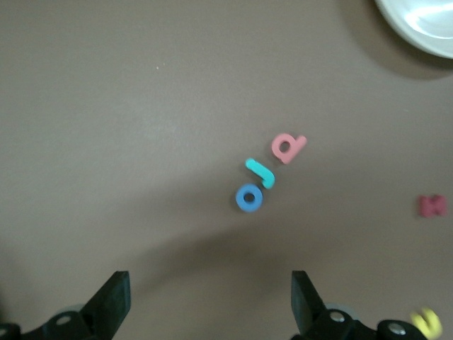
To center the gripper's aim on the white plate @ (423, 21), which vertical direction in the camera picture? up
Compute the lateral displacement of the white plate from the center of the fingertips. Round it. right: 21 centimeters
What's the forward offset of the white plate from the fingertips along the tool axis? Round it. 13 centimeters
